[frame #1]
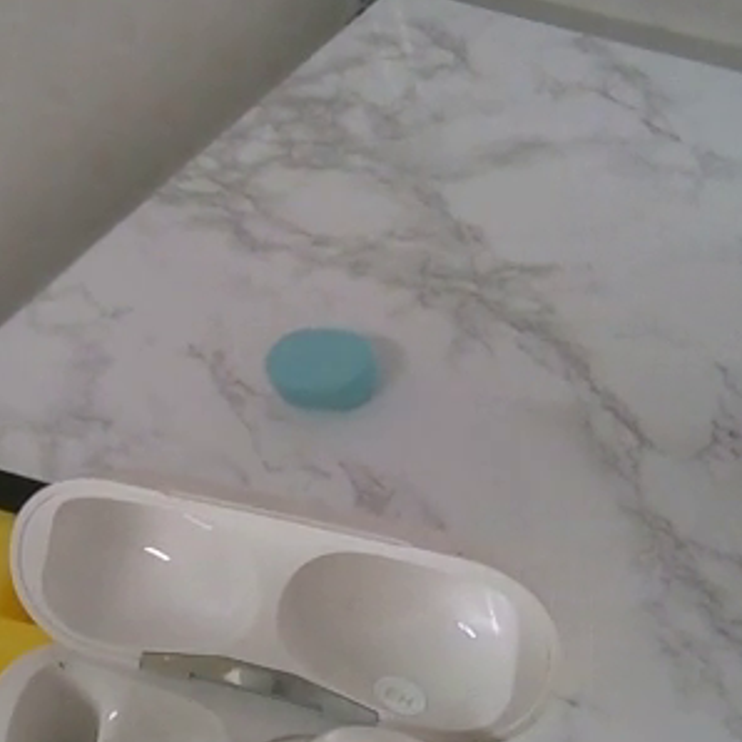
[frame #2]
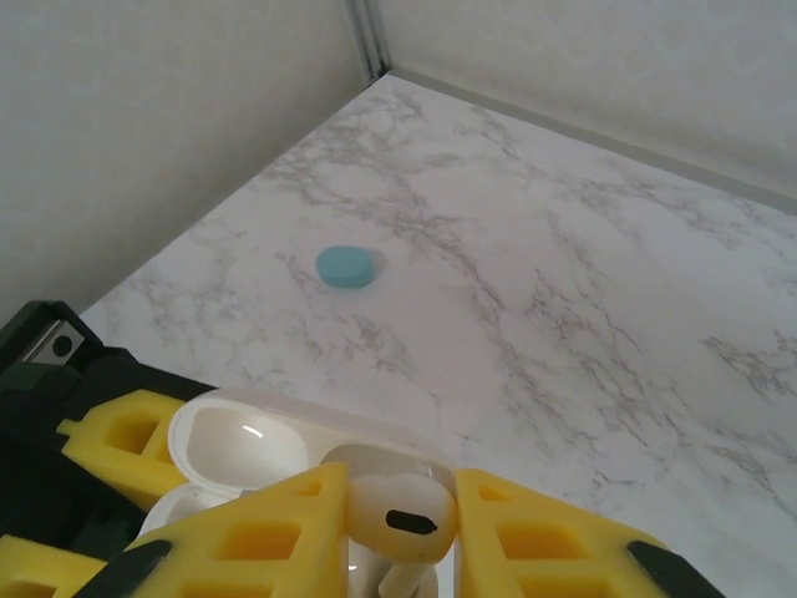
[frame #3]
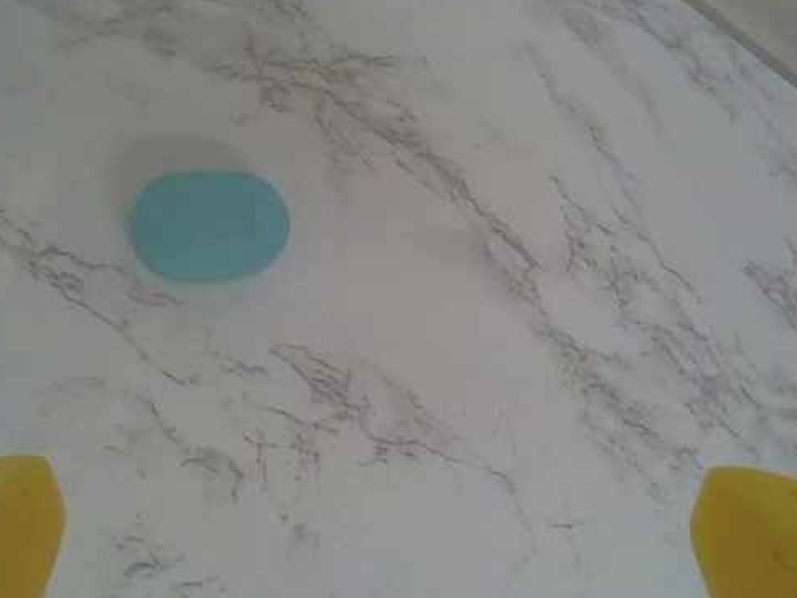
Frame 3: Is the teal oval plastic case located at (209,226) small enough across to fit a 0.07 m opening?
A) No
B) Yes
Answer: B) Yes
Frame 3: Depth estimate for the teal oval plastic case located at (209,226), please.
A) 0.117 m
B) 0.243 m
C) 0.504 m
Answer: B) 0.243 m
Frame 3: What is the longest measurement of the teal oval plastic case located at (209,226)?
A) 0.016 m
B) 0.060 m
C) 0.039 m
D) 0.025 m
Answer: B) 0.060 m
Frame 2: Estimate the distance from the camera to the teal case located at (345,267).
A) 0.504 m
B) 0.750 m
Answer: A) 0.504 m
